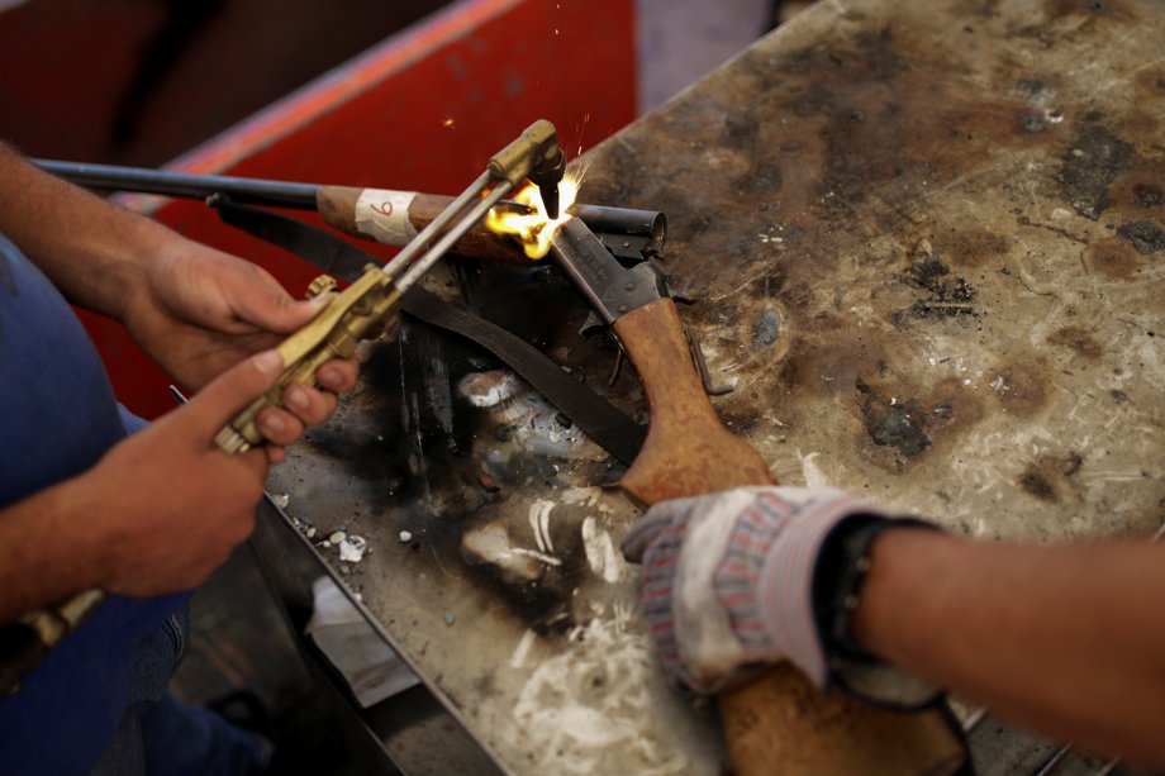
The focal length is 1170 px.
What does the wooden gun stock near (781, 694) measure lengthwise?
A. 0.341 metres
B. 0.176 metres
A
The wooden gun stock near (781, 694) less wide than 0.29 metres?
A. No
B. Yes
B
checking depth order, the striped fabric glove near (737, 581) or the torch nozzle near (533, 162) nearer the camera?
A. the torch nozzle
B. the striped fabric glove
B
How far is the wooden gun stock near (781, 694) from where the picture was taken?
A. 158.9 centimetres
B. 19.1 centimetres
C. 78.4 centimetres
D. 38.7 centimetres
C
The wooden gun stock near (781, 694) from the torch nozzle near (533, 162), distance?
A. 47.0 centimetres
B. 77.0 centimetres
A
